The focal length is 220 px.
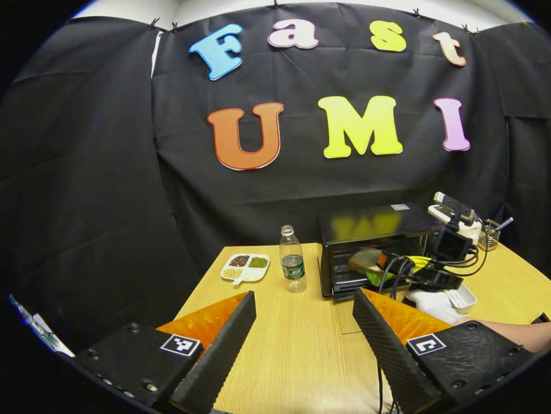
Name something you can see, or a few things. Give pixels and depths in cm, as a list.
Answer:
- table (297, 353): 34.8 cm

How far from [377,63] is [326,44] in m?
0.24

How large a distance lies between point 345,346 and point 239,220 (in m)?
0.68

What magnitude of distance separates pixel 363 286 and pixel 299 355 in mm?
258

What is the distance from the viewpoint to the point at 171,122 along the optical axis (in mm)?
764

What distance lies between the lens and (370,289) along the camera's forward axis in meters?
0.47

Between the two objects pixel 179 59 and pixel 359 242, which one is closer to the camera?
pixel 359 242

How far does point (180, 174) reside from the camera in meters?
0.83

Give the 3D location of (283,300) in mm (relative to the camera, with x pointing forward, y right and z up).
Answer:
(519, 14, -280)

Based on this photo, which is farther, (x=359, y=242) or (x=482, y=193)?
(x=482, y=193)

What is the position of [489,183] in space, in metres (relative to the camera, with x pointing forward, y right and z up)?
(0.660, 1.043, 0.130)

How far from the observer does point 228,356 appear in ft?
0.28

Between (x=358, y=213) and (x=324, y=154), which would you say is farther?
(x=324, y=154)

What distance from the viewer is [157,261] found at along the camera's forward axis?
2.514 ft

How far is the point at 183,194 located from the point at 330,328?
31.09 inches

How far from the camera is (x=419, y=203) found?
0.79 metres

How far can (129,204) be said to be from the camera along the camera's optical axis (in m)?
0.66

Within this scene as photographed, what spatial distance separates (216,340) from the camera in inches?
3.34
